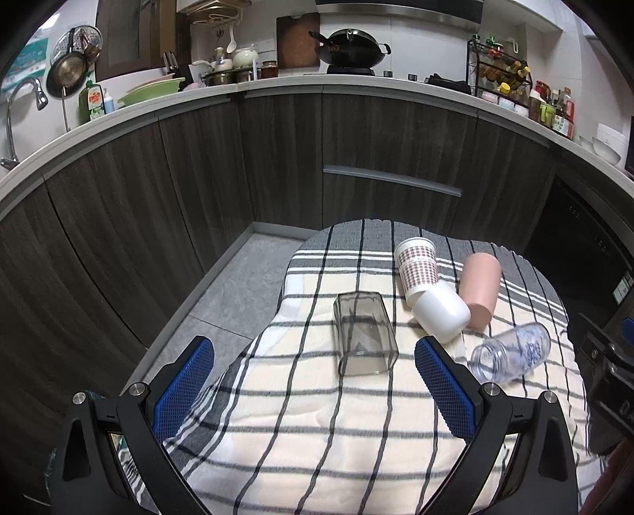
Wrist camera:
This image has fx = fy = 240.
- If this photo were rotated 90 degrees counterclockwise, would the smoky square cup at (365, 334) be below or above the pink cup at (480, 291)?
= below
- If the smoky square cup at (365, 334) slid into the pink cup at (480, 291), which way would the pink cup at (480, 291) get knocked from the camera's view, right or left?
= right
- Assuming x increases rightward, does the white cup at (440, 313) have a larger x-coordinate than the image's centre pixel?
= yes
